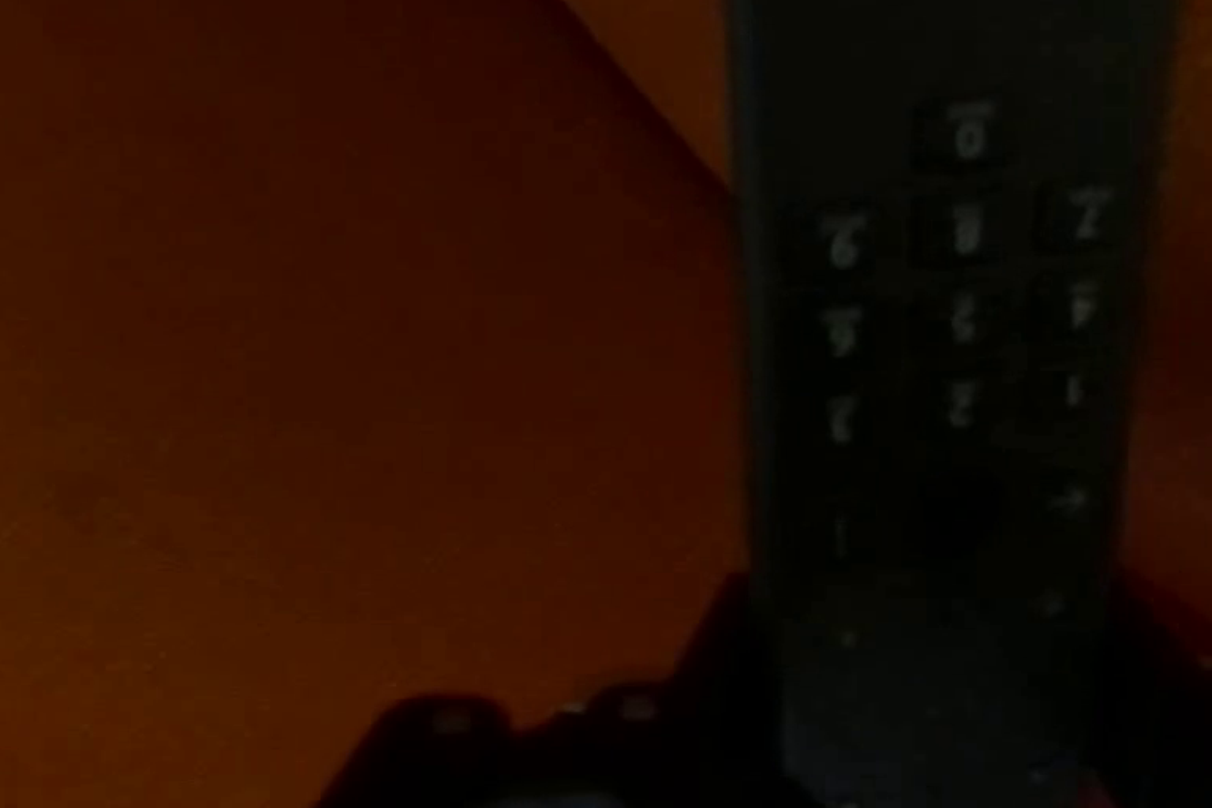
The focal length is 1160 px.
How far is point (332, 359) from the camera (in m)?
0.33
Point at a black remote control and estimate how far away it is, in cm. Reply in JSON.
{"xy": [955, 40], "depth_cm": 10.9}
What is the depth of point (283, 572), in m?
0.34
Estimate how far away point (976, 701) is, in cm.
14.5
